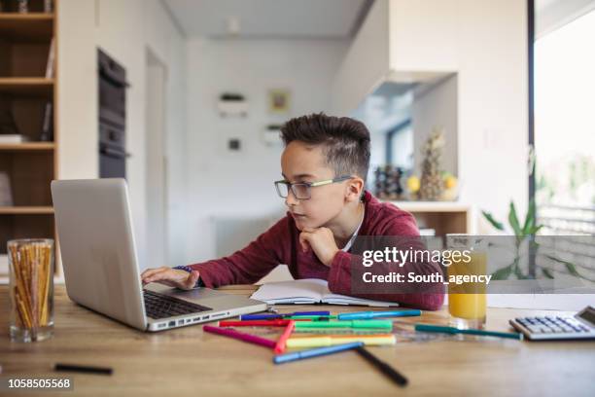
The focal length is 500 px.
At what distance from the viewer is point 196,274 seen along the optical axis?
1.14 meters

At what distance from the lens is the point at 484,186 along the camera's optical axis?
2.96 meters

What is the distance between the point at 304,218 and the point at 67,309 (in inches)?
22.7

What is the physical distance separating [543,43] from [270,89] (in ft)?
10.3

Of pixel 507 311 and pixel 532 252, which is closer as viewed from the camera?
pixel 507 311

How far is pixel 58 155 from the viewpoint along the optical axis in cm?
276

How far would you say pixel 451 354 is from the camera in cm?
69

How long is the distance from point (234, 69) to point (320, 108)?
1067mm

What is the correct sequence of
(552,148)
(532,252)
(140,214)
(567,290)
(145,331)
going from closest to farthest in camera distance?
1. (145,331)
2. (567,290)
3. (532,252)
4. (552,148)
5. (140,214)

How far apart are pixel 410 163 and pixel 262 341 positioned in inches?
151

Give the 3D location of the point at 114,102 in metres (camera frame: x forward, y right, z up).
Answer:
(3.31, -1.22, 0.64)

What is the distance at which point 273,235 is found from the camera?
1.45 meters

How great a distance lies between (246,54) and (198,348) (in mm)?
5257

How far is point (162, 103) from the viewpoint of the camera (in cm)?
475

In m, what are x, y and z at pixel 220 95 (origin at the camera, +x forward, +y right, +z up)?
(5.63, -0.88, 1.16)

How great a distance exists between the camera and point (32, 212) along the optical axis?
9.52 ft

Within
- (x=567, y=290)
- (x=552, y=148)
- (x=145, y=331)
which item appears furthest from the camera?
(x=552, y=148)

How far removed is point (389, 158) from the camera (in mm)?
6012

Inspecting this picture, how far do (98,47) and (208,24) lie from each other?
2.32 meters

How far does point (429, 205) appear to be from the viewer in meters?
2.62

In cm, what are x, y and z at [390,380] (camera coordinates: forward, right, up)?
(60, 11, -22)
